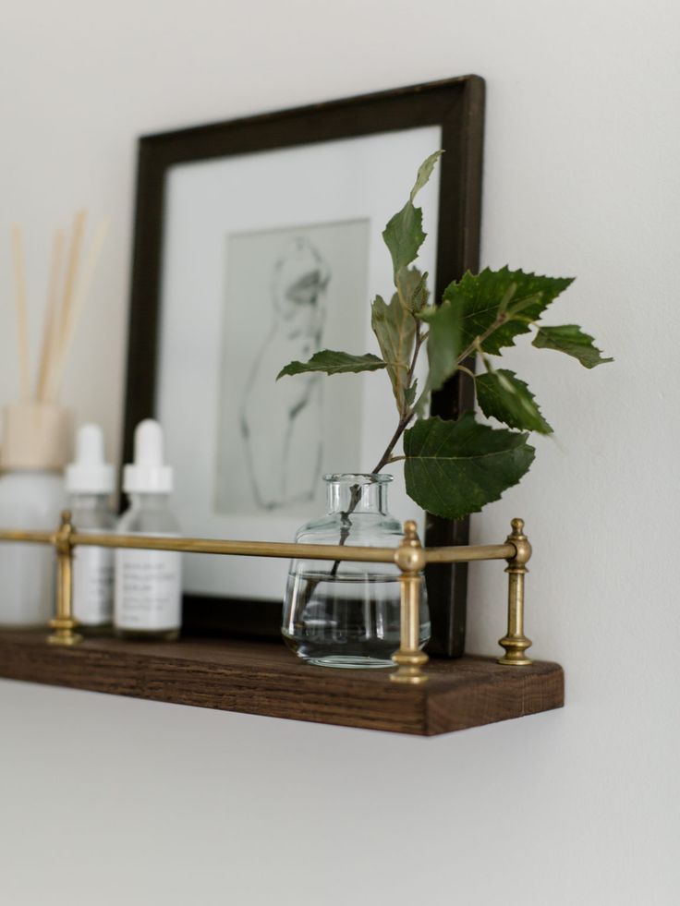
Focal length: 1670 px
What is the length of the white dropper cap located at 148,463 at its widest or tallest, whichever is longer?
3.6 cm
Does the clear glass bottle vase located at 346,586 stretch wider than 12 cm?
no
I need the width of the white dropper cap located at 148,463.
2.2 cm
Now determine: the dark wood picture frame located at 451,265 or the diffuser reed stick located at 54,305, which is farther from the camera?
the diffuser reed stick
